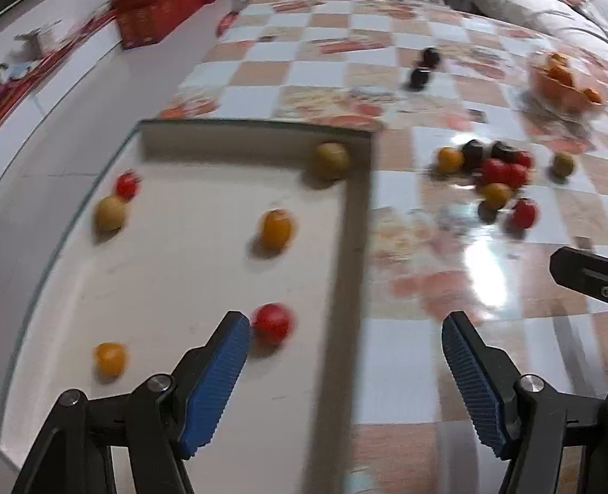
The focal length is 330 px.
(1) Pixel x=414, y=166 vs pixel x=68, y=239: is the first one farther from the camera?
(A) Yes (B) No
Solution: (A) Yes
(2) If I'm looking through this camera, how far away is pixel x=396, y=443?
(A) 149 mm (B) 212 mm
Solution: (A) 149 mm
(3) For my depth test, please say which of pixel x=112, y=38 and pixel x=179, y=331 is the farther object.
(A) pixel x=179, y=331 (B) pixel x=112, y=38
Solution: (B) pixel x=112, y=38
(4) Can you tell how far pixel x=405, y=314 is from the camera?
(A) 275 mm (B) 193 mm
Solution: (B) 193 mm
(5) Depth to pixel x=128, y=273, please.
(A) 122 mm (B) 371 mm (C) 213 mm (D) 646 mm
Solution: (C) 213 mm
